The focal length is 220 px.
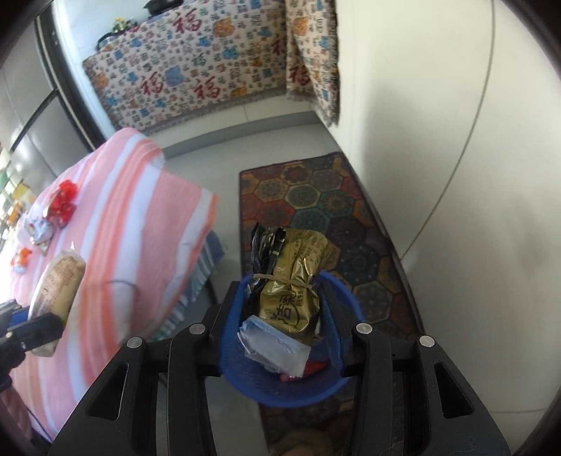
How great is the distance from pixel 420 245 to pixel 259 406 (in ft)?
1.865

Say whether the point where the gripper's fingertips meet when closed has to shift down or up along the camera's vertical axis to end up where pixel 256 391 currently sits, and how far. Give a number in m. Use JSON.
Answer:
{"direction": "down", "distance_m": 0.224}

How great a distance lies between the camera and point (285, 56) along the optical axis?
0.720m

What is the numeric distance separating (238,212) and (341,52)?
66.4 cm

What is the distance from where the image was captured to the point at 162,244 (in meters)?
0.253

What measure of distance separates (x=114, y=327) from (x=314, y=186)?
30.76 inches

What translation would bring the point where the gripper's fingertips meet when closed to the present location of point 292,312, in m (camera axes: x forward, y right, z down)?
(-0.026, 0.006, 0.005)

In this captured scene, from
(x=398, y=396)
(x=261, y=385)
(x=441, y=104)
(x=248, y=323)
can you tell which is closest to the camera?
(x=248, y=323)

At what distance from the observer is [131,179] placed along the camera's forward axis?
0.244 metres

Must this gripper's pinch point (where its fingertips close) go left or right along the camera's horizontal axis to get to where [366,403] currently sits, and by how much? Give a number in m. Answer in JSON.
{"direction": "right", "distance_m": 0.024}

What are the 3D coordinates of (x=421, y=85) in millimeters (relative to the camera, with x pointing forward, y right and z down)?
(243, 240, -244)

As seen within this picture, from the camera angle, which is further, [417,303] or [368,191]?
[368,191]

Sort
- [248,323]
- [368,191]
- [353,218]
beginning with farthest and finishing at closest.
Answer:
[353,218]
[368,191]
[248,323]

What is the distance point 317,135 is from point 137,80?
0.936 metres

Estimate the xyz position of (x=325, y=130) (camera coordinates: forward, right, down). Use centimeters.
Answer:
(103.2, 24.4, -52.1)

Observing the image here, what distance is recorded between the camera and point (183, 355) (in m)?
0.062

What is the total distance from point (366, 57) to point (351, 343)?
57.0cm

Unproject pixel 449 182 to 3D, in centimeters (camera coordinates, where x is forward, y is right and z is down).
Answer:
(26.3, 27.6, -7.7)

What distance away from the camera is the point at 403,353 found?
0.064 metres

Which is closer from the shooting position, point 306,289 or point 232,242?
point 306,289

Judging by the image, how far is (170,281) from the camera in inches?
10.47

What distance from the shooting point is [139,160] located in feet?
0.899

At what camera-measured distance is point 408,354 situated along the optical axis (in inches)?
2.48

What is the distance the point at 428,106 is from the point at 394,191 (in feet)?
0.811

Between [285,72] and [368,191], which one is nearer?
[368,191]

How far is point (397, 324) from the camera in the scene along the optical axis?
0.501 metres

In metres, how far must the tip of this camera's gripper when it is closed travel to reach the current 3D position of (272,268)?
0.020
